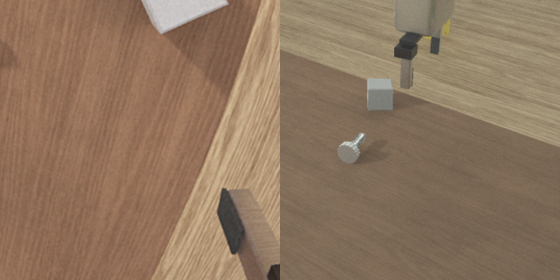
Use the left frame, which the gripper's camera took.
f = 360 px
The camera sees the surface at x=7, y=156 at a depth of 235mm.
The camera sees the surface at x=174, y=67 at a depth of 217mm.
The camera sees the surface at x=130, y=53 at a depth of 211mm.
The camera sees the surface at x=56, y=271 at a depth of 289mm.
The camera sees the surface at x=131, y=202 at a depth of 260mm.
The camera sees the surface at x=254, y=154 at a depth of 1161mm.
The surface at x=131, y=202 and the surface at x=7, y=156 sit about 95mm from each other.
The distance between the lens and the surface at x=193, y=90 is 225mm.
